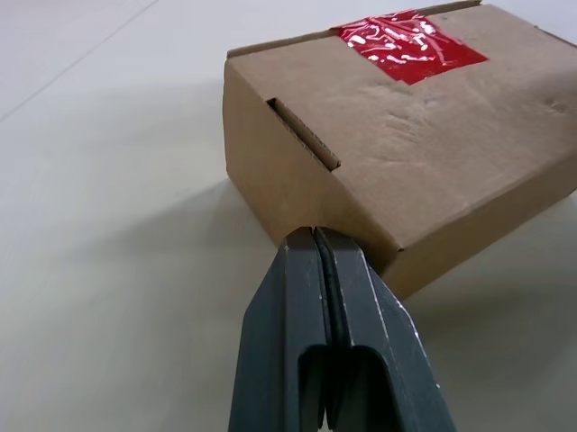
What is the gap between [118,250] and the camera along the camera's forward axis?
4.79 inches

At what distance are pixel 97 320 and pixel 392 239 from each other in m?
0.089

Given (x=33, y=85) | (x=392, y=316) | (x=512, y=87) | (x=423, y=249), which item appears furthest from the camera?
(x=33, y=85)

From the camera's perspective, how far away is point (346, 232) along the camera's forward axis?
0.296 feet

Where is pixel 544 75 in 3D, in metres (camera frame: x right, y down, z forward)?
(0.096, -0.054, 0.132)

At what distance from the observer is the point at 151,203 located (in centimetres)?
13.5

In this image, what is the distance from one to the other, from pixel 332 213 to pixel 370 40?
8.0 centimetres

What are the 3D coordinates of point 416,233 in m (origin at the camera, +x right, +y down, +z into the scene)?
(0.029, 0.004, 0.080)

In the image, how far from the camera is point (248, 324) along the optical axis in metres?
0.064

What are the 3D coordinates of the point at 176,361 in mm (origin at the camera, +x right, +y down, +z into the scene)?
(-31, 40, 99)

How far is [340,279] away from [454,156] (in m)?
0.056

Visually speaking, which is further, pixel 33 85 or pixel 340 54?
pixel 33 85

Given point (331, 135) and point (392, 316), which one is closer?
point (392, 316)

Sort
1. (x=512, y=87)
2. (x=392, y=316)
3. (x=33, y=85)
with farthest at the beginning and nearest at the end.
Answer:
(x=33, y=85)
(x=512, y=87)
(x=392, y=316)

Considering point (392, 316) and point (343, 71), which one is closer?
point (392, 316)

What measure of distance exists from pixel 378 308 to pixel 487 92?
98 mm

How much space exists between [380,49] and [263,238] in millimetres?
82

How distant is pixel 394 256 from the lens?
0.079 meters

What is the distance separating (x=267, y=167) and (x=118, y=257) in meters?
0.059

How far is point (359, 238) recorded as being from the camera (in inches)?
3.42

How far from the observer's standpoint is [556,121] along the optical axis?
0.379 ft

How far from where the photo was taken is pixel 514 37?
14.7 cm

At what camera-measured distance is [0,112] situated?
172 millimetres
